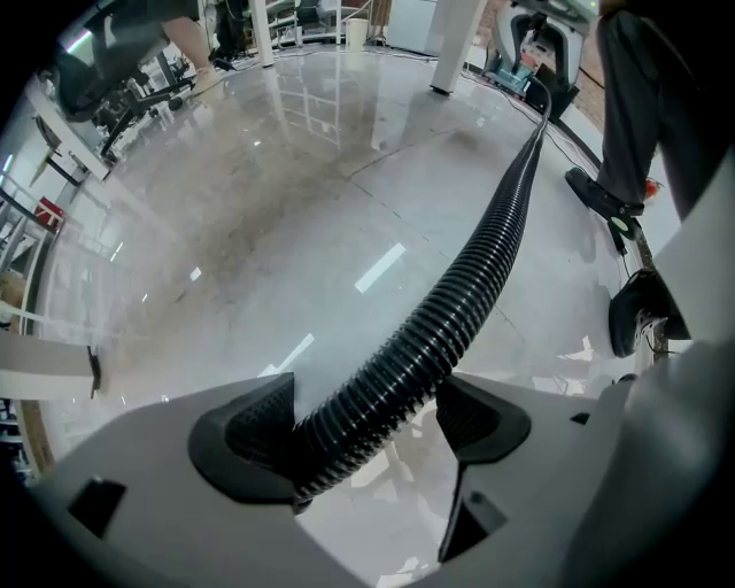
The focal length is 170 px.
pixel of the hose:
<482, 264>
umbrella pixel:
no umbrella in this image
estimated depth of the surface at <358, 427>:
8.1 centimeters
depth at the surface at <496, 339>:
11.6 centimeters
